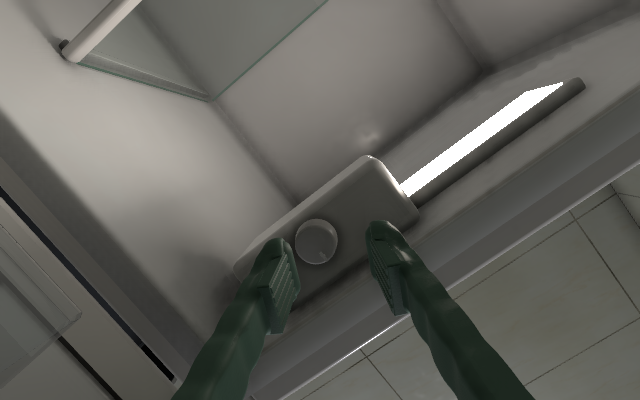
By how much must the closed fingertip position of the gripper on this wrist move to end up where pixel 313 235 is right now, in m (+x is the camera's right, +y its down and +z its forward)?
(-0.011, -0.007, 0.048)

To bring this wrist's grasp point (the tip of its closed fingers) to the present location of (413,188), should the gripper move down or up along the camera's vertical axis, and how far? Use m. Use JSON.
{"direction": "up", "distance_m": 0.040}

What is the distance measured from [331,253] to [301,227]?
0.089ft

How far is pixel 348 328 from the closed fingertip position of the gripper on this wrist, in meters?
0.08

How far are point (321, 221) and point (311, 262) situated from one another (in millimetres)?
29

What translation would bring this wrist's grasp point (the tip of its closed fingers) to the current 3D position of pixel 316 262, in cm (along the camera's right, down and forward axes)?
(-0.9, 1.2, 5.1)

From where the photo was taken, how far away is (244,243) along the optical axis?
0.38m

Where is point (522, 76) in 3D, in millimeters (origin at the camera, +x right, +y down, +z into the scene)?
(256, -156, 416)

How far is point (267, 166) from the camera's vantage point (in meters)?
0.68

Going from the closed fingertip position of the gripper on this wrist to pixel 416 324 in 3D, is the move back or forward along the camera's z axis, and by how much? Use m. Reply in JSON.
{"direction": "back", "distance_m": 0.052}

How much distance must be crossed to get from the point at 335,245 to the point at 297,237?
2.6cm

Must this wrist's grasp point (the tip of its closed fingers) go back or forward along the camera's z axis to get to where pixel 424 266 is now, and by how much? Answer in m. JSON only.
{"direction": "back", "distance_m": 0.043}

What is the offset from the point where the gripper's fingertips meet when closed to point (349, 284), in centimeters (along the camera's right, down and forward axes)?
(1.4, 2.7, 5.0)

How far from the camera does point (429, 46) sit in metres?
0.62

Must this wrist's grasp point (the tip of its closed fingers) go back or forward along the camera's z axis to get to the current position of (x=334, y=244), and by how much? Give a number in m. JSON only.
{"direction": "forward", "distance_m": 0.048}

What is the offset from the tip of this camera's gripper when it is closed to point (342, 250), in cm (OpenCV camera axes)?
(1.0, 0.6, 6.5)

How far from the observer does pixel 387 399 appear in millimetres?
872

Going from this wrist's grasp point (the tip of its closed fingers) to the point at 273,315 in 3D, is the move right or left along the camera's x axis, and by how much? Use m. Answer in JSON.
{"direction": "left", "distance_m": 0.026}

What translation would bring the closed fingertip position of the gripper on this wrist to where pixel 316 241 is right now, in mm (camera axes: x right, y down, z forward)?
(-9, -3, 48)

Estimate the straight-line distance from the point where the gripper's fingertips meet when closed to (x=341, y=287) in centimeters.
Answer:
6.3
